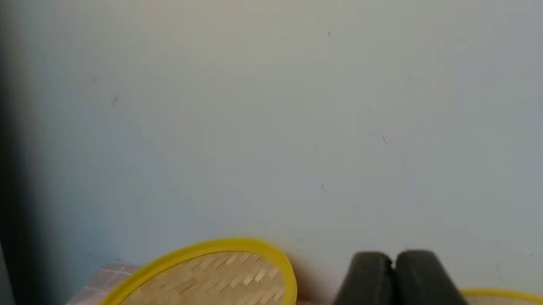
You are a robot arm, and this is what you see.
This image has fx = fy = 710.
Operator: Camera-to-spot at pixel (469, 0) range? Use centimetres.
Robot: 67.5
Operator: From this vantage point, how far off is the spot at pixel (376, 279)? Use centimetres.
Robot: 10.3
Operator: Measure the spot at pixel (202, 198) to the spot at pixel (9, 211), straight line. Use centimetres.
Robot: 52.9
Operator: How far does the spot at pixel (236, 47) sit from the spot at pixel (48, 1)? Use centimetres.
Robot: 38.0
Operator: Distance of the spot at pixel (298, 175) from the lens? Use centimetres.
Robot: 90.3
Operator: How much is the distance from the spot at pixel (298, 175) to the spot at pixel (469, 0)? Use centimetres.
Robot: 33.0
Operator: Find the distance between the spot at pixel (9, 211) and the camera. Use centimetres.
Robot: 140.4
